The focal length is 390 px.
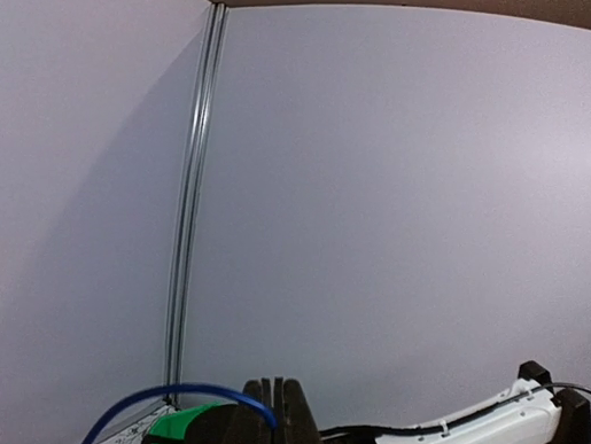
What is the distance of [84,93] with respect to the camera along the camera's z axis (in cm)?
52.9

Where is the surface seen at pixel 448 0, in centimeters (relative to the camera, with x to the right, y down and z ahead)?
(112.7, -156.4, 236.0)

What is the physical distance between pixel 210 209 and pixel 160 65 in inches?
12.39

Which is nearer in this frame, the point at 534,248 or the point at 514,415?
the point at 514,415

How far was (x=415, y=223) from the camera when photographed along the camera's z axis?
2.143 ft

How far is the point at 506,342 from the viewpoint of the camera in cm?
59.8

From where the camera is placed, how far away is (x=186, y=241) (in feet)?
2.73

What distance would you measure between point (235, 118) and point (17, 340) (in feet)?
1.93

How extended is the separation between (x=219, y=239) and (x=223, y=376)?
12.58 inches

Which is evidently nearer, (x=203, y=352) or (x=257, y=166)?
(x=257, y=166)

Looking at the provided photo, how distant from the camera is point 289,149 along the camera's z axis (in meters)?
0.74

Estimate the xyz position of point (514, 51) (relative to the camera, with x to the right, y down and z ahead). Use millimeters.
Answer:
(382, -285, 557)

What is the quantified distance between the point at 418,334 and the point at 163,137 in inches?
23.83

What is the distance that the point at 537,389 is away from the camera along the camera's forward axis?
1.040ft

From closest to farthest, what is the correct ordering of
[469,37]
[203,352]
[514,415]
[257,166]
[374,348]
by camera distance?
[514,415] < [469,37] < [374,348] < [257,166] < [203,352]

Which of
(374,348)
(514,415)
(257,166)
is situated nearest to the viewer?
(514,415)

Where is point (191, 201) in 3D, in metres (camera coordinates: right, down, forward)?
(-0.223, -0.043, 0.816)

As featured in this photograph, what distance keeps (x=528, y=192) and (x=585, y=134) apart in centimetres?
14.6

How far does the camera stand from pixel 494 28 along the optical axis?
0.57 meters

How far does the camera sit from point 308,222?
0.73 m

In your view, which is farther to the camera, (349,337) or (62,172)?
(349,337)

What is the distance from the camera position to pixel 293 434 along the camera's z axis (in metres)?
0.07

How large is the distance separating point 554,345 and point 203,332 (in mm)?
719
